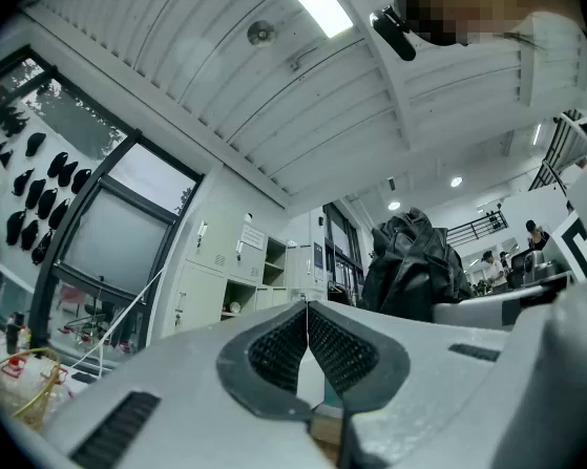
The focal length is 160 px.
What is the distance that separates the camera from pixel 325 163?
1.897 metres

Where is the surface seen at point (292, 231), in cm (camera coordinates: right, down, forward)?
(-1.7, -4.9, 248.7)

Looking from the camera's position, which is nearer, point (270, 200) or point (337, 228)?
point (270, 200)

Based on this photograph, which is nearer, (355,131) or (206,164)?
(355,131)

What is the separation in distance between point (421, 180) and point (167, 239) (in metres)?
6.626

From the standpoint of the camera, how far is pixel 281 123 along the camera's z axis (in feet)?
4.855

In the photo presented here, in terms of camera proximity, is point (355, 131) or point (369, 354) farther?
point (355, 131)

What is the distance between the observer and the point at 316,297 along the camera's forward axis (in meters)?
2.451

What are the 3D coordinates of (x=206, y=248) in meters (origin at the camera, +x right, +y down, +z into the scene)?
(-0.556, 0.091, 0.951)

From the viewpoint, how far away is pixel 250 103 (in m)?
1.290

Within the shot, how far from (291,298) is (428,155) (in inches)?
82.25

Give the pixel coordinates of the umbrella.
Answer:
(413, 267)

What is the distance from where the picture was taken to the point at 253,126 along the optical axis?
1.524 meters

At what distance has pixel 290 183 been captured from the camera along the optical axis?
7.432 feet

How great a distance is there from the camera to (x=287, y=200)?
2458mm

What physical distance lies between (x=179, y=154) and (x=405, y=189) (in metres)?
6.327

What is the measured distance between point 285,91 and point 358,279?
5.435 metres

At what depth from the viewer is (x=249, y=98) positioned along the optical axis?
1.238 meters
